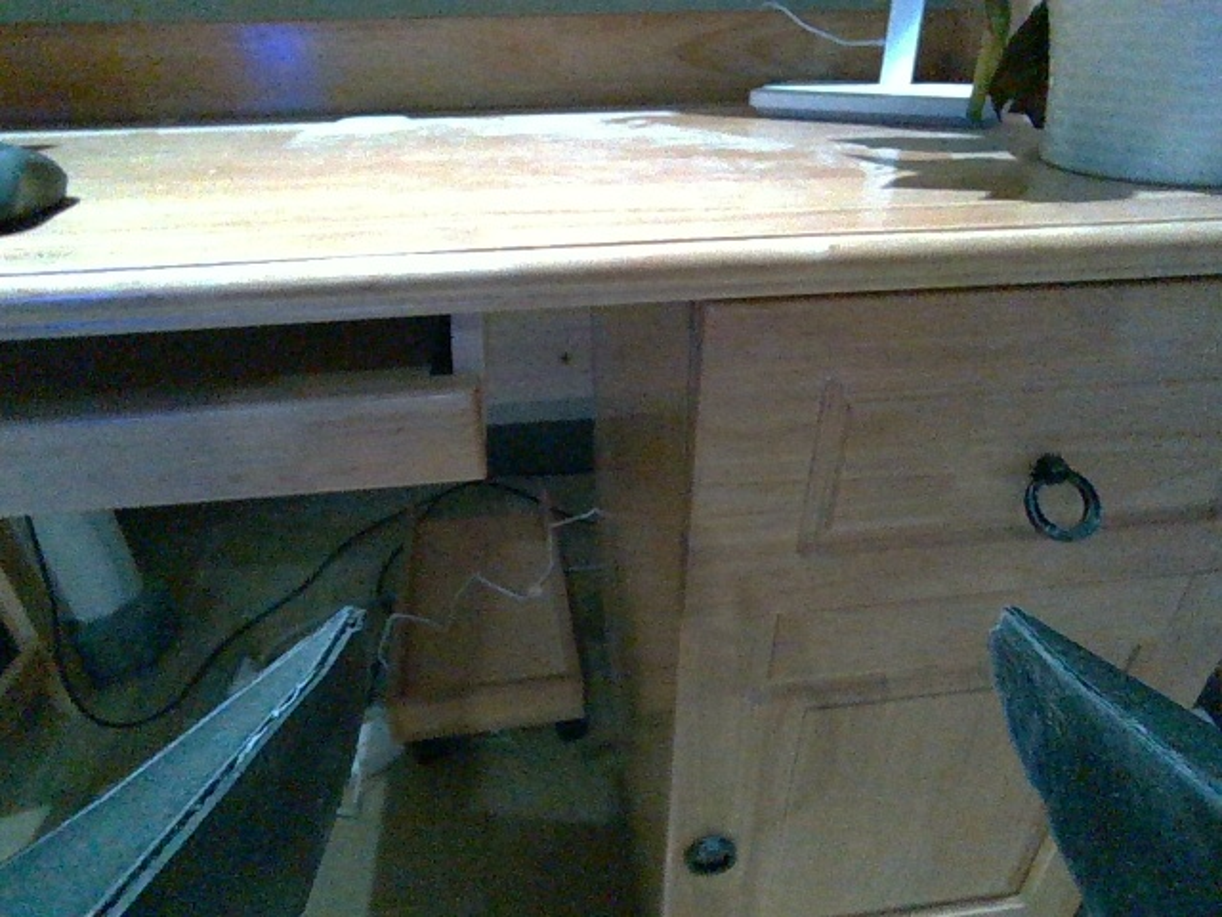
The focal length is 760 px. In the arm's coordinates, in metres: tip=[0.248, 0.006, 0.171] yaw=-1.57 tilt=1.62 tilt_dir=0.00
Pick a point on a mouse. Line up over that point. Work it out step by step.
Mouse: at (31, 176)
Going straight down, the gripper lands at: (670, 721)
Offset right in the picture: about -0.291 m
Offset up in the picture: about 0.314 m
Picture right, in the arm's axes = (cos(yaw), sin(yaw)) = (cos(-1.57), sin(-1.57)) = (0.001, -1.000)
Picture up, in the arm's axes = (-sin(yaw), cos(yaw)) = (1.000, 0.001)
Move = offset right * picture right + offset up * picture up = -0.291 * (0.001, -1.000) + 0.314 * (1.000, 0.001) = (0.314, 0.291) m
Target = tip + move = (0.248, 0.006) + (0.314, 0.291) = (0.562, 0.297) m
Length of the move = sqrt(0.314^2 + 0.291^2) = 0.428 m
Lined up before moving (within 0.02 m)? 0.428 >= 0.02, so no
